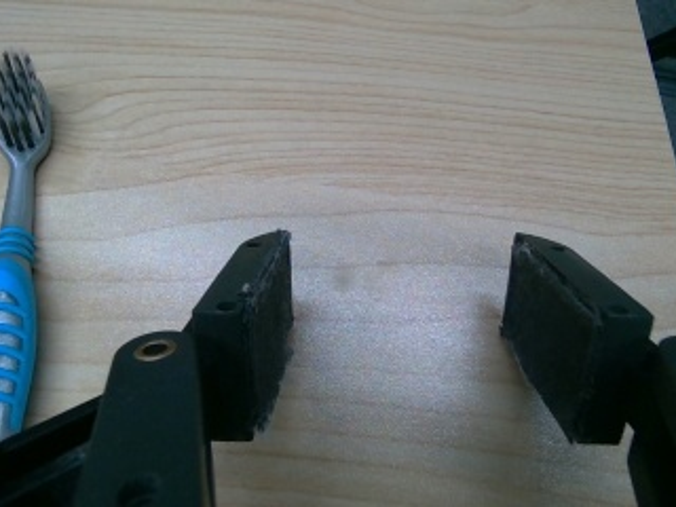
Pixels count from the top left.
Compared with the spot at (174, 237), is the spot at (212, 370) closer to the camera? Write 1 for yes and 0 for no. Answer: 1
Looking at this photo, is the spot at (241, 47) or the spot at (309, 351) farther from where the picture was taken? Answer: The spot at (241, 47).
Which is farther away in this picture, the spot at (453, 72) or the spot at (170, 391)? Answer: The spot at (453, 72).
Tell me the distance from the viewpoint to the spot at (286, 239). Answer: 94mm.
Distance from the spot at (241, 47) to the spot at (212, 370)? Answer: 128mm.
